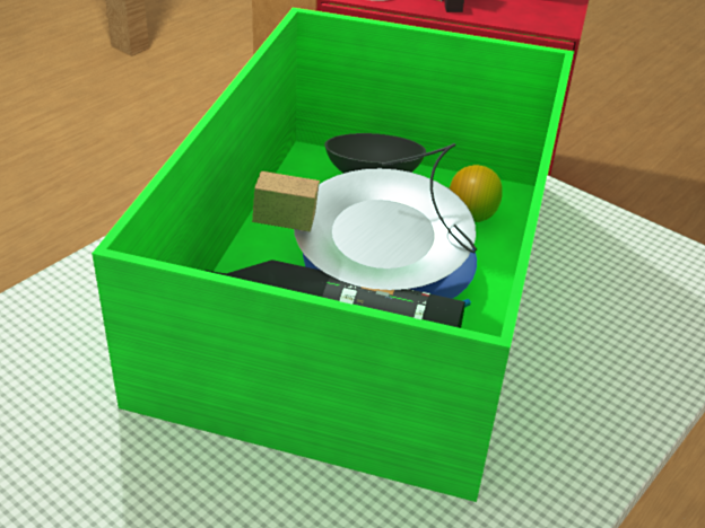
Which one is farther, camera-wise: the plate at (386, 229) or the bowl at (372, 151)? The bowl.
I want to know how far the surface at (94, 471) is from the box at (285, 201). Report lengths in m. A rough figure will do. Approx. 0.4m.
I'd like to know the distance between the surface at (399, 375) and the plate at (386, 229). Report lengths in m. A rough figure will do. Approx. 0.3m.
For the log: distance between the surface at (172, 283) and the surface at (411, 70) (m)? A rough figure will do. Approx. 0.6m.
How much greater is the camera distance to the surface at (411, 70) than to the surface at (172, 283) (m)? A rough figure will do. Approx. 0.5m.
